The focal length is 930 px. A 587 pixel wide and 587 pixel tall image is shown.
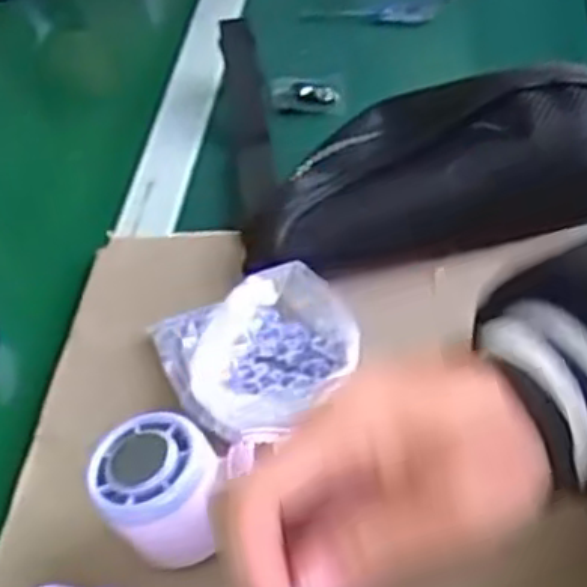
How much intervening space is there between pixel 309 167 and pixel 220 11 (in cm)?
40.4

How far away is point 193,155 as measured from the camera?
71.1cm

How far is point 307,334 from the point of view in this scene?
1.750 ft

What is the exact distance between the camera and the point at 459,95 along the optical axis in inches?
22.94

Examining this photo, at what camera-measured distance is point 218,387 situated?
0.498 m

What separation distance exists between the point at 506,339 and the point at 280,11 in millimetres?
544

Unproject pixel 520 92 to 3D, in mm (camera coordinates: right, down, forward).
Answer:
(140, -122, 567)

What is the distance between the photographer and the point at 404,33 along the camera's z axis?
0.786 meters

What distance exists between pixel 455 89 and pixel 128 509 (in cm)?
32.7

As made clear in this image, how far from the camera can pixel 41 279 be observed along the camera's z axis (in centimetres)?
138.3

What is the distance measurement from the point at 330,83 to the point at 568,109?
0.788 feet

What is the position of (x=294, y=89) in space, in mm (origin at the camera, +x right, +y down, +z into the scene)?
(4, -155, 740)

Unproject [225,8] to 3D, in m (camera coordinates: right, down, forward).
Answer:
(-0.059, -0.268, 0.933)

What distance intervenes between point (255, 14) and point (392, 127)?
0.239 metres

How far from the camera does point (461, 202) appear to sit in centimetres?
56.0

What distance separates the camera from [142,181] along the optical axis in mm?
689

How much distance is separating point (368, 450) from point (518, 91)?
346mm

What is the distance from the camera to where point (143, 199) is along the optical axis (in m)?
0.677
